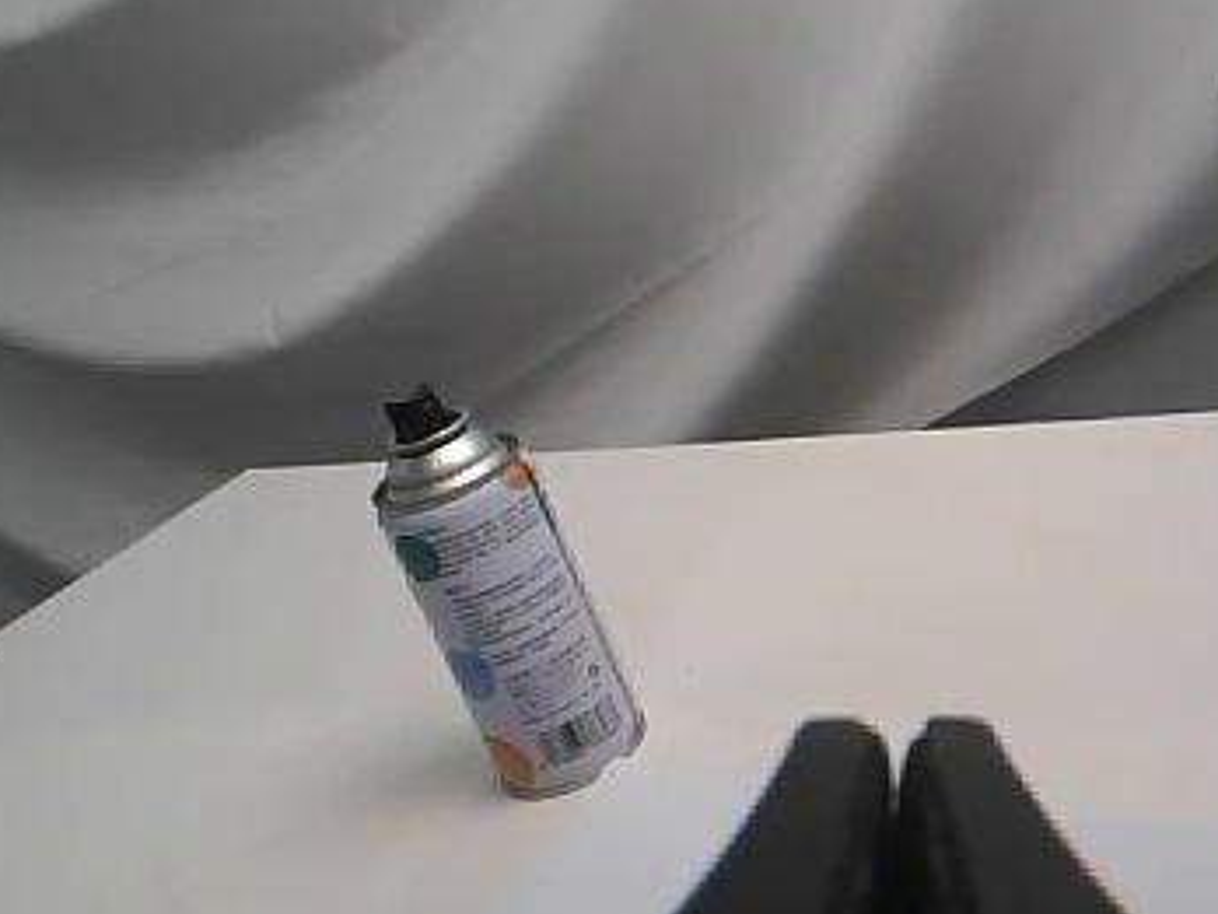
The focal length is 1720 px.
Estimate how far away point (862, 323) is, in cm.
113.0
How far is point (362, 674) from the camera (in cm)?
82.1
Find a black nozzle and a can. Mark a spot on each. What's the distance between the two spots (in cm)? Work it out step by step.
Black nozzle: at (418, 418), depth ≈ 63.4 cm
Can: at (463, 506), depth ≈ 62.4 cm
Offset across the image ≈ 3.7 cm
Depth offset = 63.4 - 62.4 = 1.0 cm
Straight-line distance = √(offset across the image² + depth offset²) = √(3.7² + 1.0²) = 3.8 cm
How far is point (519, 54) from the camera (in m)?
1.162
